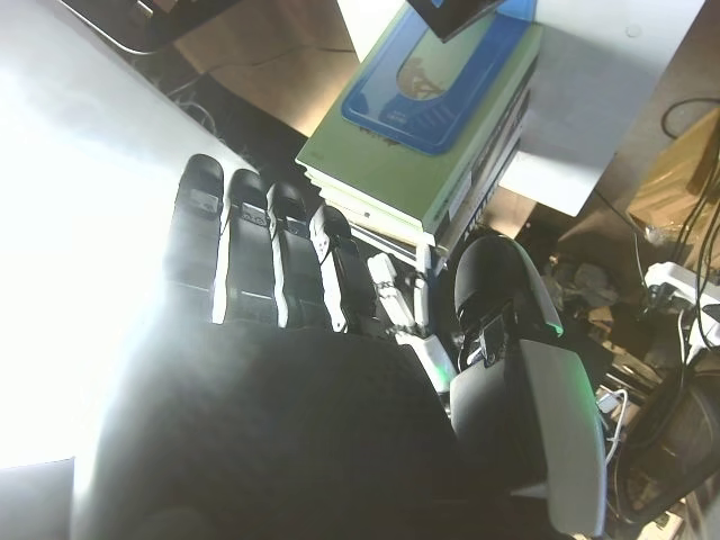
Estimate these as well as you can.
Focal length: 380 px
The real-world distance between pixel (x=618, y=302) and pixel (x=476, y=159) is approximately 2600 mm.
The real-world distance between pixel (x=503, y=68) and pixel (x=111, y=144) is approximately 795 mm.
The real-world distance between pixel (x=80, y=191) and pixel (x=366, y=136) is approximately 726 mm.
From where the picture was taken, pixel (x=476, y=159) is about 434 mm away.
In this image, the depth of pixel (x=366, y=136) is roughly 440 mm.
